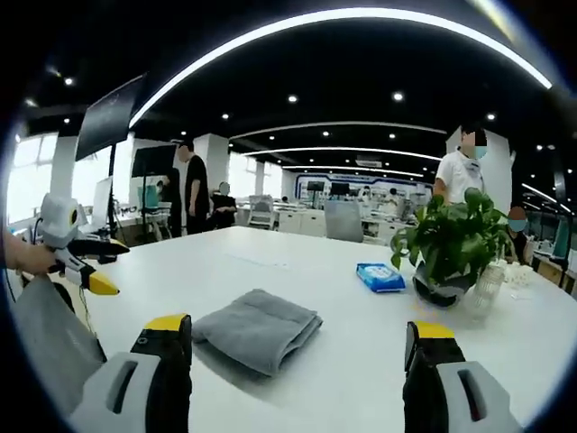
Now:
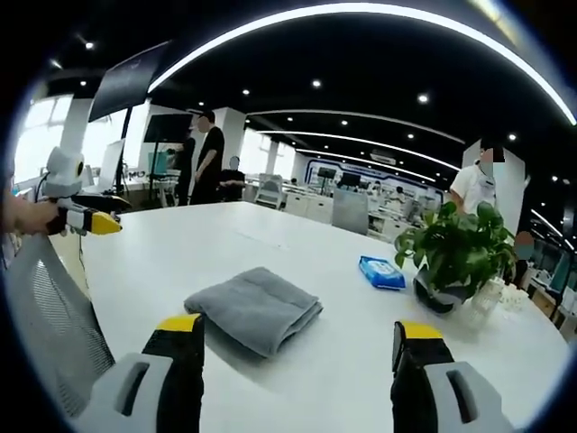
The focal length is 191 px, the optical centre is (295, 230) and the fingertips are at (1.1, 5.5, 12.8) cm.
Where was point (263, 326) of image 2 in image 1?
[263, 345]
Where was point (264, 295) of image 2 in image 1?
[263, 315]
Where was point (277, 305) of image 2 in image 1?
[276, 323]
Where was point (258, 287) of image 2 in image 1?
[256, 309]
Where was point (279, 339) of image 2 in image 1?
[279, 356]
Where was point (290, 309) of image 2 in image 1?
[289, 326]
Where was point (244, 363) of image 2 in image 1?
[249, 383]
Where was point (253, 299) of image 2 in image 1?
[252, 321]
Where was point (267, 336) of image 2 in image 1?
[267, 354]
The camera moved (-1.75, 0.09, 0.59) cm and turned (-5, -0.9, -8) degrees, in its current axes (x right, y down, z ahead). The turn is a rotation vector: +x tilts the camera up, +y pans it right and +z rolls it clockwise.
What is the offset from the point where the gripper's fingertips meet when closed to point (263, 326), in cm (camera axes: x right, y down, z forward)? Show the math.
In image 1: (263, 345)
Lens distortion: too large to triangulate
Estimated depth ≈ 22.6 cm
Right of the camera ≈ -4.2 cm
Down from the camera ≈ 12.6 cm
Offset = (right, down, depth) − fingertips = (-4.2, 12.6, 22.6) − (1.1, 5.5, 12.8) = (-5.3, 7.1, 9.8) cm
If I closed now, would that point be between the fingertips? no
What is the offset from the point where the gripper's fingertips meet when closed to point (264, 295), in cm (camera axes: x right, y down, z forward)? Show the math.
In image 1: (263, 315)
Lens distortion: small
With the camera's turn undone = (263, 315) rotated by (5, 0.9, 8) degrees = (257, 291)
Parallax in x = 257 − 264 = -7 px, too small to triangulate
Estimated depth ≈ 30.8 cm
Right of the camera ≈ -5.3 cm
Down from the camera ≈ 11.1 cm
Offset = (right, down, depth) − fingertips = (-5.3, 11.1, 30.8) − (1.1, 5.5, 12.8) = (-6.4, 5.6, 18.0) cm
If I closed now, would that point be between the fingertips? no
